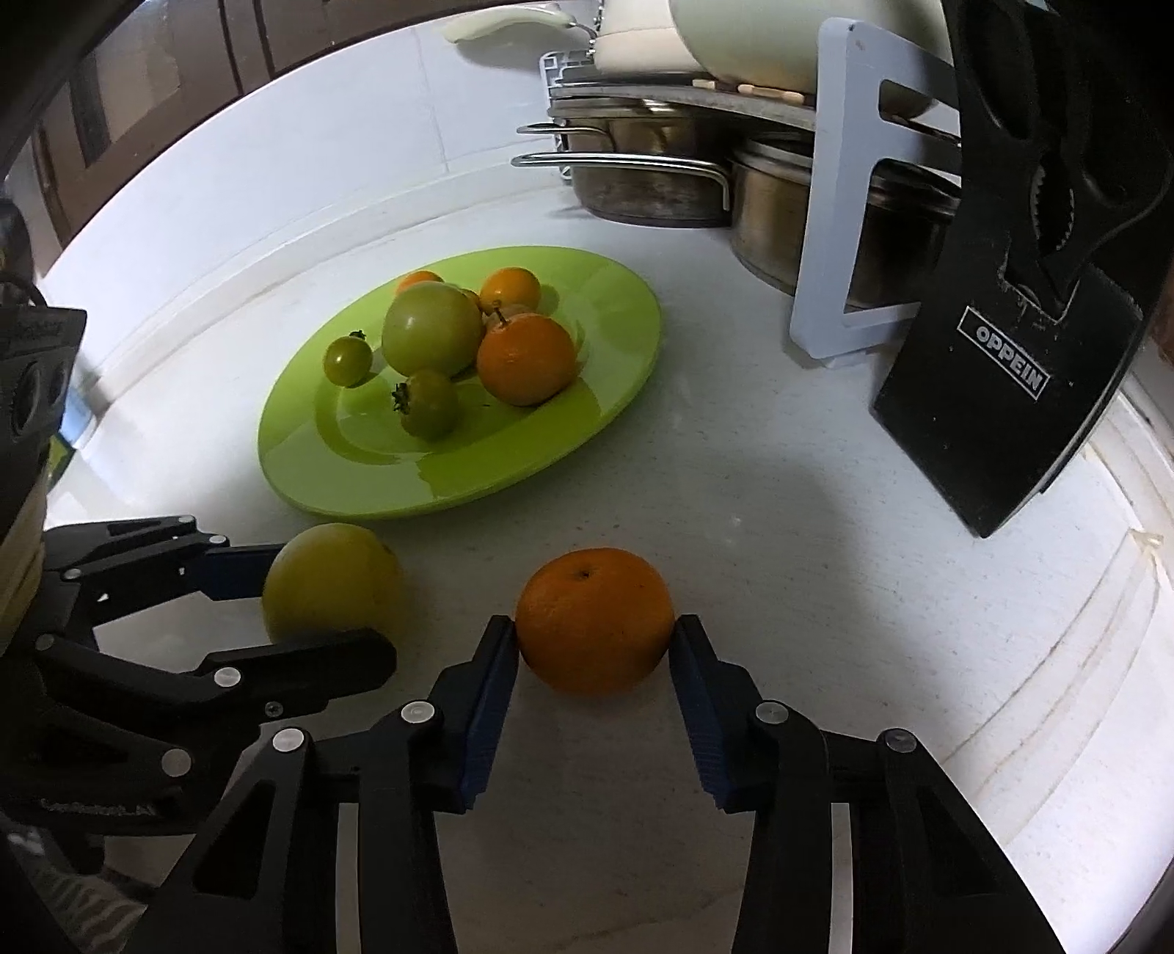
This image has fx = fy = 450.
**Question:** If this picture were projected onto a translucent screen, which side would the lime-green plate at (336, 452) be on for someone watching from behind it: left or right?
**Answer:** right

**Question:** Would a gripper nudging the lime-green plate at (336, 452) straight to the image's vertical midline push it left or right?
**Answer:** right

